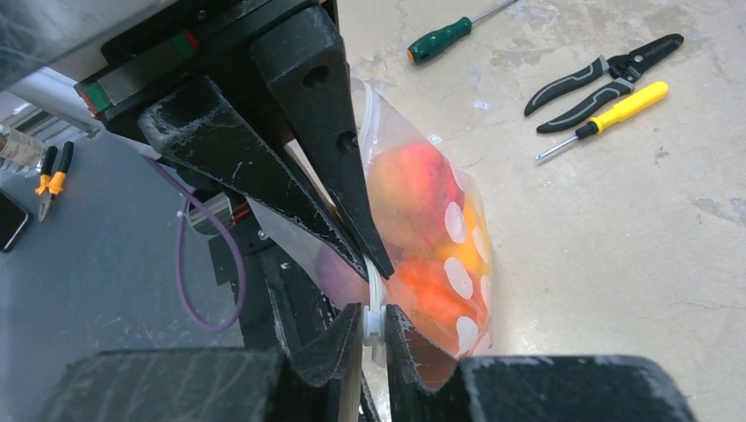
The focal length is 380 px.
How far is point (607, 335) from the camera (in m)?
0.345
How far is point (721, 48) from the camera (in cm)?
39.4
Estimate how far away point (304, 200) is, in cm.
13.8
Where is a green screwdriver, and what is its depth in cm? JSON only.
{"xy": [436, 41], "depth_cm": 47.8}
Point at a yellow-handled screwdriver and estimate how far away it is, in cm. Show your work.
Pixel: (651, 94)
Edges: (536, 159), (667, 85)
Size in pixels = sqrt((667 - 536)**2 + (159 - 85)**2) = 150 px
True size ~ 14.6 cm
Distance from the camera = focal length * true size / size in pixels = 380 * 14.6 / 150 = 37.0 cm
